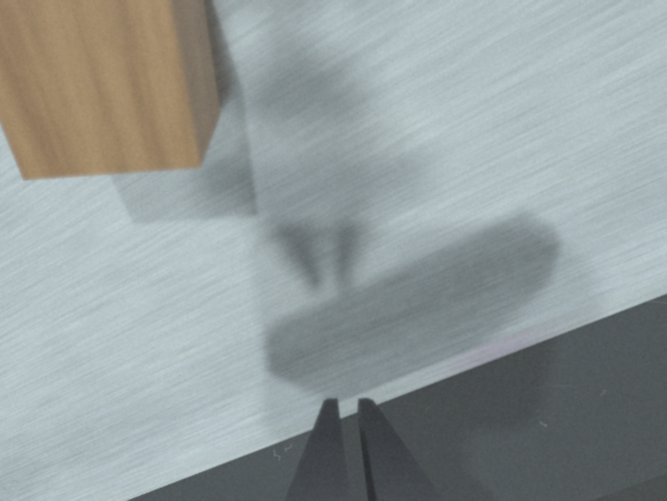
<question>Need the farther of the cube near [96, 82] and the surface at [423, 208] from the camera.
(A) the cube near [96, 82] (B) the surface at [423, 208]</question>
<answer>(B) the surface at [423, 208]</answer>
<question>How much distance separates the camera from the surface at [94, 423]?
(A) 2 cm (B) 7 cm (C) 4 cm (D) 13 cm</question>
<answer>(D) 13 cm</answer>
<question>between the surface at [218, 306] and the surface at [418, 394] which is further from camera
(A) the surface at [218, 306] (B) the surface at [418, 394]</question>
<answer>(B) the surface at [418, 394]</answer>
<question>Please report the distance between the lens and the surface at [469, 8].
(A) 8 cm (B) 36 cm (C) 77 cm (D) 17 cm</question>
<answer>(A) 8 cm</answer>
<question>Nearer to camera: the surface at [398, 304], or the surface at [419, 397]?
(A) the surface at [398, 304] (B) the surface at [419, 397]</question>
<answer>(A) the surface at [398, 304]</answer>
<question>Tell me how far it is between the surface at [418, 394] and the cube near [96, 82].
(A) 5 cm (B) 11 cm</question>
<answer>(B) 11 cm</answer>
